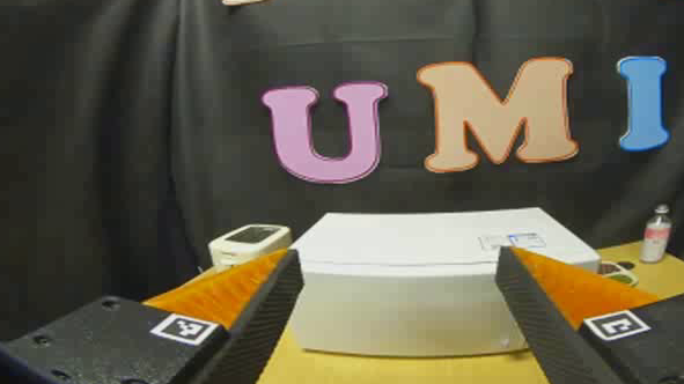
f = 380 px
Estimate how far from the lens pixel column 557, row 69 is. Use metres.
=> Around 0.677 metres
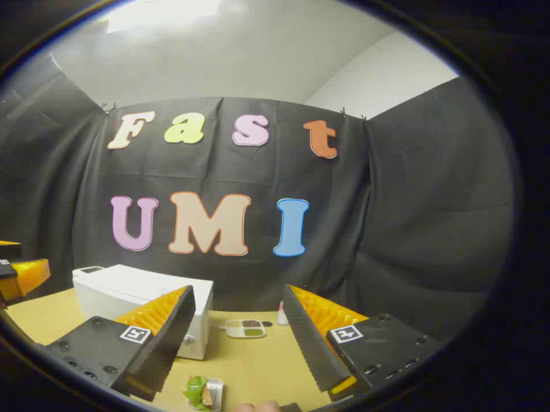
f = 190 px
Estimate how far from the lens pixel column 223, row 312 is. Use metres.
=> Around 0.698 metres
